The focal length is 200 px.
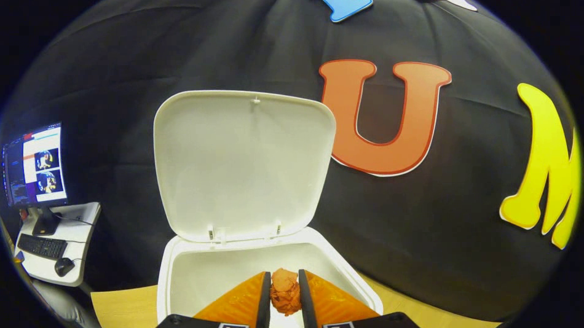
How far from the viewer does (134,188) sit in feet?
2.170

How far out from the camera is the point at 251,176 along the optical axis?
20.6cm

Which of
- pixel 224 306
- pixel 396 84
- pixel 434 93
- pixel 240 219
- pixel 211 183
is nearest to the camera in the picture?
pixel 224 306

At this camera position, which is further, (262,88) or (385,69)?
(262,88)

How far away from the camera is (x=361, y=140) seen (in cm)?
38.5

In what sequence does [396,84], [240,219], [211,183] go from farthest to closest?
[396,84]
[240,219]
[211,183]

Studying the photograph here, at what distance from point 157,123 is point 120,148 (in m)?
0.756

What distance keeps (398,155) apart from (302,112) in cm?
24.1

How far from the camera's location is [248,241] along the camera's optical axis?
9.21 inches

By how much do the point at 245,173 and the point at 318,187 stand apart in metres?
0.094

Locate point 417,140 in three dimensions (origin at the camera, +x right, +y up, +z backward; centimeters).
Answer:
(22.9, 5.4, -30.9)

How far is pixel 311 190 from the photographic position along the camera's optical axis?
0.243 metres

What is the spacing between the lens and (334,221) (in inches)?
17.38

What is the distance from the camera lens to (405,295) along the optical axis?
13.77 inches

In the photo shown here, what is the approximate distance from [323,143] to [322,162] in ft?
0.087

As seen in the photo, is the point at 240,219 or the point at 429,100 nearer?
the point at 240,219

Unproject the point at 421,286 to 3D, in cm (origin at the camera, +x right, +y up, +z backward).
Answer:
(33.8, -33.8, -32.4)

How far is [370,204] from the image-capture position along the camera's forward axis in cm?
37.9

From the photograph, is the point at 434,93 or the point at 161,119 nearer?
the point at 161,119

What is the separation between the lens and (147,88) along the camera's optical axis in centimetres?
60.1

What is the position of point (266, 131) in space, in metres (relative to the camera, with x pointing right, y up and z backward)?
(-0.025, 0.037, -0.193)

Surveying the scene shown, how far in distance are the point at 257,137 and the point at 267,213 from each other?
0.351 feet

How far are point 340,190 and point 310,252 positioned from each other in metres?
0.204
